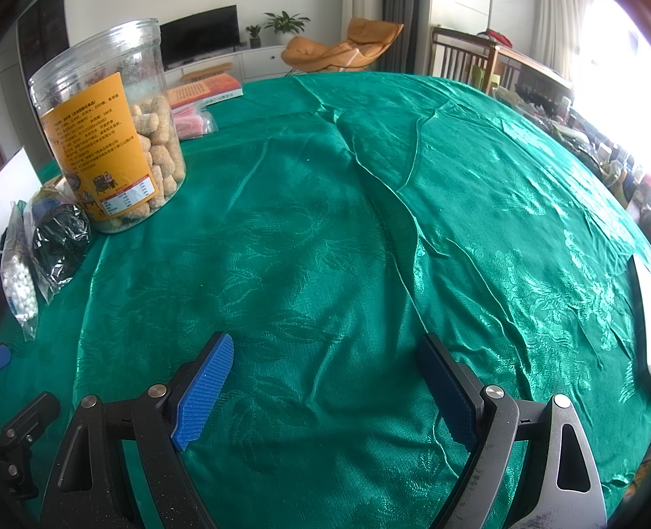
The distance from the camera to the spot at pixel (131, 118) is 12.0cm.
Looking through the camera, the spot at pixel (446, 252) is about 15.1cm away.
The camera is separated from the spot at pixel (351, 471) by 8.2cm.
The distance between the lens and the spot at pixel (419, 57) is 170.5cm.
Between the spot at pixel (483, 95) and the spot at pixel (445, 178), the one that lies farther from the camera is the spot at pixel (483, 95).
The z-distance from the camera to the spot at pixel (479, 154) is 23.7cm.
